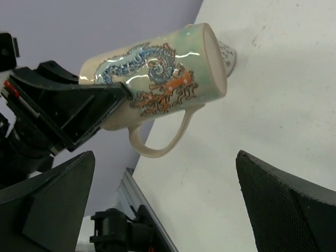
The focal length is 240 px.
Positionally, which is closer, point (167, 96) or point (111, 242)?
point (167, 96)

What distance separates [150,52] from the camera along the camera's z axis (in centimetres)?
22.3

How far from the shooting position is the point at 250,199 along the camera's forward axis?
12.5cm

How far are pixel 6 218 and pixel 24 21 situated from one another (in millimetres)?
686

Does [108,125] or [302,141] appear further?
[302,141]

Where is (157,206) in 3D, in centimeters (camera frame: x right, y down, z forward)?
(-2.8, 20.7, 62.8)

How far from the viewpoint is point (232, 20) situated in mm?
579

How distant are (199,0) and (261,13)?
33.1 cm

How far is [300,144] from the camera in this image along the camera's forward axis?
35.1cm

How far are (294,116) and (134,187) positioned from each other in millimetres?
525

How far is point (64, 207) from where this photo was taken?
106mm

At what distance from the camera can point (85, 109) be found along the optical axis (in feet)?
0.771

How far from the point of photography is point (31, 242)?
0.263 feet

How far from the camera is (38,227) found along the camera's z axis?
3.34 inches

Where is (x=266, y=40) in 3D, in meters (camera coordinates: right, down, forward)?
(0.191, -0.167, 0.467)

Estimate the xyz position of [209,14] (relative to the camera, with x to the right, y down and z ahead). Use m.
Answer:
(0.119, -0.318, 0.685)

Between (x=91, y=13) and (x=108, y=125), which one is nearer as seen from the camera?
(x=108, y=125)

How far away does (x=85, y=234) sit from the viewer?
494mm

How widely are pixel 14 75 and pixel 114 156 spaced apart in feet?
1.944

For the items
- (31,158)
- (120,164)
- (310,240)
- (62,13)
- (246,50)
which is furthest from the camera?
(120,164)

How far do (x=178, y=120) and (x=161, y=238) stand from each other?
29.5 cm

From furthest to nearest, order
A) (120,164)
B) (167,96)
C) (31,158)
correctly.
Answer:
(120,164) → (31,158) → (167,96)

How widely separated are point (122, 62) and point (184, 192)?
38.8cm
